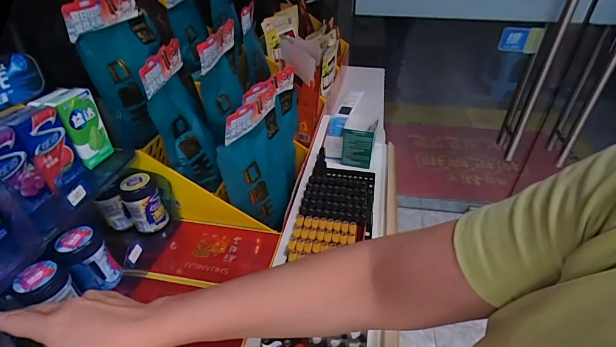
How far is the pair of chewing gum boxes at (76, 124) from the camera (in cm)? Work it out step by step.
Edge pixels: (50, 92), (110, 154)
Physical size ≈ 11.3 cm
Apparent size = √((110 - 50)² + (154 - 92)²) = 86 px
Focal length ≈ 350 px
Depth = focal length × physical size / apparent size = 350 × 11.3 / 86 = 46.0 cm
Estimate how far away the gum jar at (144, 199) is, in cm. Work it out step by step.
Edge pixels: (130, 174), (156, 232)
Physical size ≈ 9.2 cm
Apparent size = √((156 - 130)² + (232 - 174)²) = 64 px
Depth = focal length × physical size / apparent size = 350 × 9.2 / 64 = 50.3 cm
